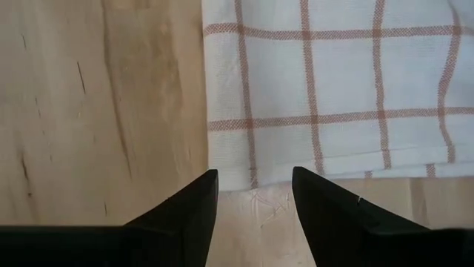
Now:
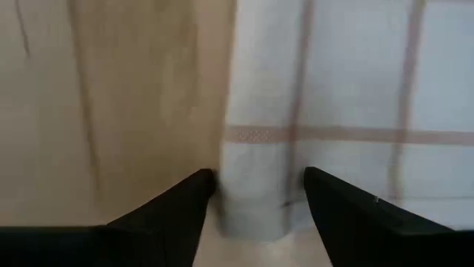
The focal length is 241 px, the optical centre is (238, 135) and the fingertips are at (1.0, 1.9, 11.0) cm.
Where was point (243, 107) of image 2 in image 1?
[215, 110]
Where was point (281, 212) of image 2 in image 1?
[248, 173]
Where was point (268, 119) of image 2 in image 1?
[231, 116]
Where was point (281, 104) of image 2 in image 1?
[238, 107]
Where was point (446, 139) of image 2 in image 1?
[343, 118]
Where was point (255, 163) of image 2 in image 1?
[228, 143]
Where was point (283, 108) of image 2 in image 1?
[240, 109]
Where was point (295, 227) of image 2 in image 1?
[259, 181]
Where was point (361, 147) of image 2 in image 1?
[292, 129]
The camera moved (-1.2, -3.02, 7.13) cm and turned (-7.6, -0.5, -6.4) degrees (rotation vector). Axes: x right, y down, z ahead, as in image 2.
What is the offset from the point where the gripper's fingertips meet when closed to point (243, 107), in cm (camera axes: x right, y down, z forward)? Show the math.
In image 1: (215, 110)
Lens distortion: small
Corrected for the turn = (215, 110) rotated by (7.6, 0.5, 6.4) degrees = (221, 75)
Parallax in y = 75 − 107 = -32 px
Pixels from centre = 75 − 135 = -60 px
Depth = (focal length × move down − pixels from centre × move ahead) / parallax = (241 × (-3.02) − (-60) × 7.13) / (-32) = (-727.82 − (-427.8)) / (-32) = -300.02 / (-32) = 9.4 cm
Right of the camera = (x − centre x) × depth / focal length = (243 − 238) × 9.4 / 241 = 0.2 cm
Down from the camera = (y − centre y) × depth / focal length = (107 − 135) × 9.4 / 241 = -1.1 cm
Offset = (right, down, depth) − fingertips = (0.2, -1.1, 9.4) − (1.0, 1.9, 11.0) = (-0.8, -3.0, -1.6) cm
Is that point where the fingertips would close? no
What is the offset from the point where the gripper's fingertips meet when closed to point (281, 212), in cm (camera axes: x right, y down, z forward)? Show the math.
In image 1: (248, 173)
Lens distortion: small
Corrected for the turn = (248, 173) rotated by (7.6, 0.5, 6.4) degrees = (247, 142)
Parallax in y = 142 − 212 = -70 px
Pixels from centre = 142 − 135 = 7 px
Depth = (focal length × move down − pixels from centre × move ahead) / parallax = (241 × (-3.02) − 7 × 7.13) / (-70) = (-727.82 − 49.91) / (-70) = -777.73 / (-70) = 11.1 cm
Right of the camera = (x − centre x) × depth / focal length = (281 − 238) × 11.1 / 241 = 2.0 cm
Down from the camera = (y − centre y) × depth / focal length = (212 − 135) × 11.1 / 241 = 3.5 cm
Offset = (right, down, depth) − fingertips = (2.0, 3.5, 11.1) − (1.0, 1.9, 11.0) = (1.0, 1.6, 0.1) cm
Is that point where the fingertips would close? maybe
